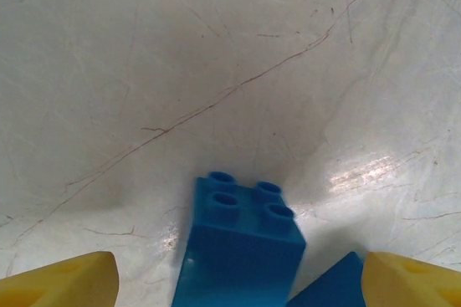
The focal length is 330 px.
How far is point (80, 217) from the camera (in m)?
0.112
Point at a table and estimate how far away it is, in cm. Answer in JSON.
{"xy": [227, 70], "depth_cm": 10.3}
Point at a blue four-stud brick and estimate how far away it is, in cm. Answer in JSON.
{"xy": [242, 255], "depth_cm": 8.9}
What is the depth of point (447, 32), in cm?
10.7
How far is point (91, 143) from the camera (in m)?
0.106
